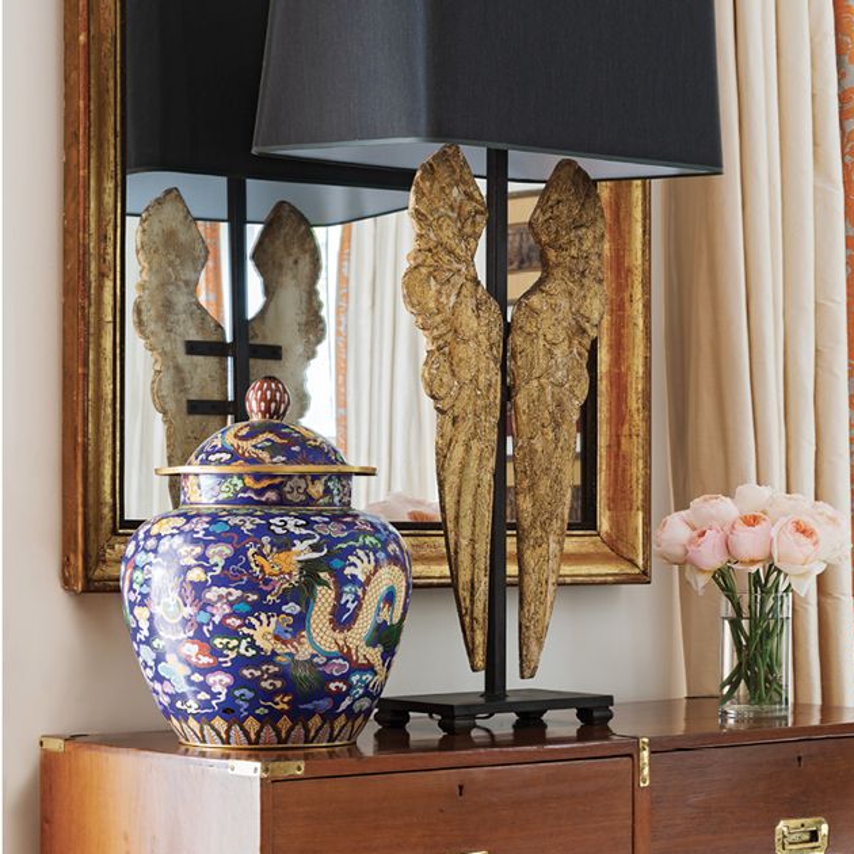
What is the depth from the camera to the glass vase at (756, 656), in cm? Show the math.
Edges: (757, 571), (756, 720)
Real span across the line of sight ≈ 19.7 cm
Apparent span = √((757 − 756)² + (720 − 571)²) = 149 px
Focal length ≈ 1920 px
Distance from the camera = focal length × real span ÷ apparent span = 1920 × 19.7 ÷ 149 = 253.9 cm
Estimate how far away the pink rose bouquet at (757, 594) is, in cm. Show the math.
Edges: (750, 485), (750, 716)
Real span across the line of sight ≈ 30.7 cm
Apparent span = 716 − 485 = 231 px
Distance from the camera = focal length × real span ÷ apparent span = 1920 × 30.7 ÷ 231 = 255.2 cm
